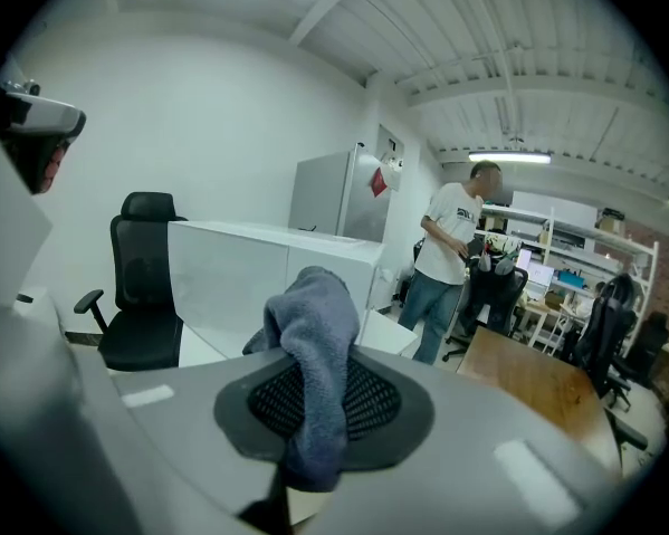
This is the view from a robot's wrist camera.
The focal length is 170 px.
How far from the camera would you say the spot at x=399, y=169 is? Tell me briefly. The depth of the spot at x=399, y=169 is 1645 millimetres.
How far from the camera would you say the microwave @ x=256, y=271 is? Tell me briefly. The depth of the microwave @ x=256, y=271 is 205 millimetres.
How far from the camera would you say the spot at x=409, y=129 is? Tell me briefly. The depth of the spot at x=409, y=129 is 1587 millimetres.
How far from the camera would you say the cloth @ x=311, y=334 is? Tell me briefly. The depth of the cloth @ x=311, y=334 is 88 millimetres.
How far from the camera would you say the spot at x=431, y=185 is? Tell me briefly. The depth of the spot at x=431, y=185 is 2657 millimetres.
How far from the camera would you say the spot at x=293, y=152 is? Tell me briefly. The depth of the spot at x=293, y=152 is 1163 millimetres.
